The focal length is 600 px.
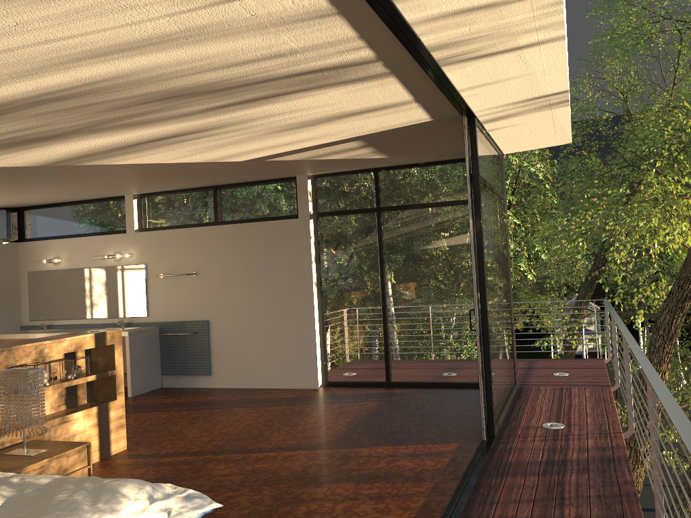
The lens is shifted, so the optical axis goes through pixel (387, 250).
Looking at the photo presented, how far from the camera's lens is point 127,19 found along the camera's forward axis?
227cm

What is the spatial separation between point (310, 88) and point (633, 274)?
39621mm

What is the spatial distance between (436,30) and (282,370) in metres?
4.97

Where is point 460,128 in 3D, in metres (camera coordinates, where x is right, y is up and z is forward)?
(0.62, 1.02, 5.00)

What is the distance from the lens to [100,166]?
405cm

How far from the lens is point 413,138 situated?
501 centimetres

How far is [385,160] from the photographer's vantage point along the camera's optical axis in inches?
228

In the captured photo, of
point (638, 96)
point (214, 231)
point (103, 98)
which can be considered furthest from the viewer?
point (638, 96)

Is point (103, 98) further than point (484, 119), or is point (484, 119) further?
point (484, 119)

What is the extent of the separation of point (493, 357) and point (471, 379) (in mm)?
1727

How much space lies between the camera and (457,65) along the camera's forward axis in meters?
3.51

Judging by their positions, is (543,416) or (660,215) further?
(660,215)

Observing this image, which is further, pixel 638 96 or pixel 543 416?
pixel 638 96

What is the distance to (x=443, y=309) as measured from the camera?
653 cm

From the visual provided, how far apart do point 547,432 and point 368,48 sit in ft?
10.5

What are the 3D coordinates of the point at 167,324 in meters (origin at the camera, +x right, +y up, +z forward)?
(-2.76, -0.93, 7.47)

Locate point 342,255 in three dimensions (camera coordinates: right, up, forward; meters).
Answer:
(-0.52, -0.07, 6.89)

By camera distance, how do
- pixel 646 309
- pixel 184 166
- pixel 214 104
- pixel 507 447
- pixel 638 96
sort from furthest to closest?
pixel 646 309 > pixel 638 96 > pixel 184 166 > pixel 507 447 > pixel 214 104

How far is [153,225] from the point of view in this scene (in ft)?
25.2

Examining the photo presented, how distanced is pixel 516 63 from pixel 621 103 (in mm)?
17416

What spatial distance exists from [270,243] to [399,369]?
6.94 ft

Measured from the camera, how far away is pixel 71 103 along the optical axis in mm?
2921

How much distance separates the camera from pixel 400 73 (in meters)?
3.44
